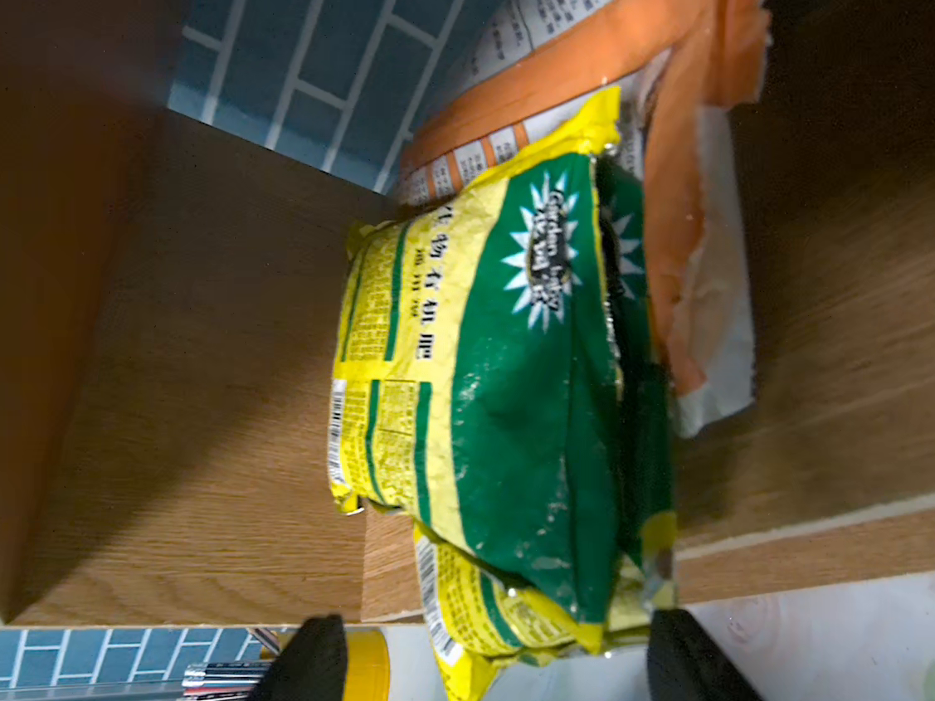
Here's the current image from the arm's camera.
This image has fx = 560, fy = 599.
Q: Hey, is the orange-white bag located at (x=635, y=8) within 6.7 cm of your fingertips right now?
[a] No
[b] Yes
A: a
